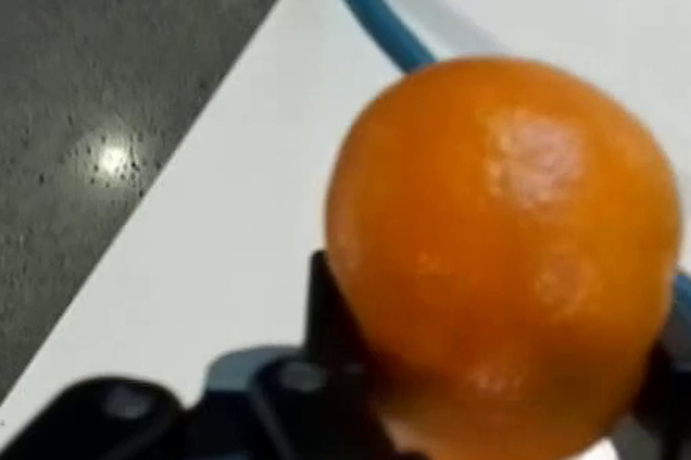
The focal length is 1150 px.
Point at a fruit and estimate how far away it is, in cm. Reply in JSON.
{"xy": [506, 230], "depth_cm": 14.2}
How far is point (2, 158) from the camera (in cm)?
124.9
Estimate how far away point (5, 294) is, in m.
1.300
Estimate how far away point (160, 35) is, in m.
1.156
